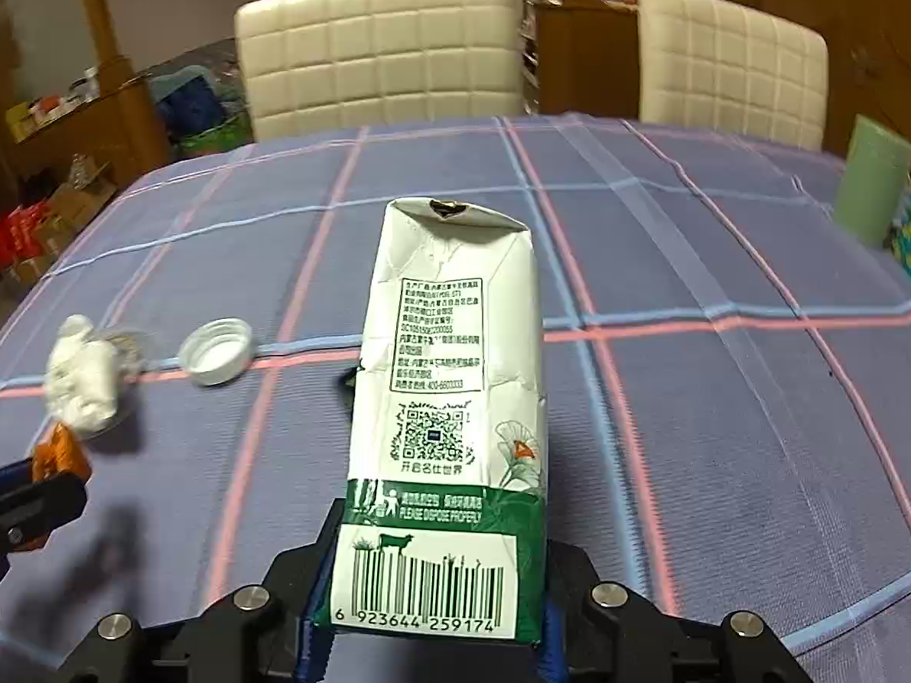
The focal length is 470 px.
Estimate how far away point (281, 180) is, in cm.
39.2
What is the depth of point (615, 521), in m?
0.154
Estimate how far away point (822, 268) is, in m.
0.246
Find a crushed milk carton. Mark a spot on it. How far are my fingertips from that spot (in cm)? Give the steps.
Where the fingertips would meet: at (433, 518), depth ≈ 12.9 cm
Crushed milk carton: at (450, 405), depth ≈ 9.2 cm
Forward = object depth - fingertip depth = 9.2 - 12.9 = -3.7 cm
Right of the fingertips ≈ 0.3 cm
Down from the fingertips ≈ -3.3 cm
Distance = sqrt(forward^2 + right^2 + down^2) = sqrt((-3.7)^2 + 0.3^2 + (-3.3)^2) = 5.0 cm
